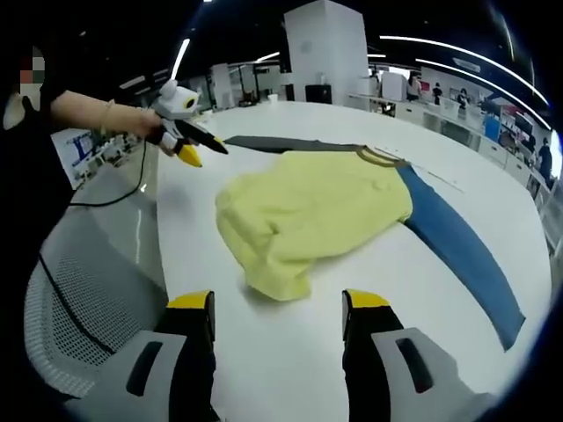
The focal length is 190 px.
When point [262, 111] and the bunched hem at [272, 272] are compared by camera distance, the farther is point [262, 111].
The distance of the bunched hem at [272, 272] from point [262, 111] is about 122.6 cm.
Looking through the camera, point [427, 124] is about 157.4 cm away.
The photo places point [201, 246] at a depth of 25.1 cm.
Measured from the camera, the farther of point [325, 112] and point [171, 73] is point [171, 73].
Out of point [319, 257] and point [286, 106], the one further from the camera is point [286, 106].
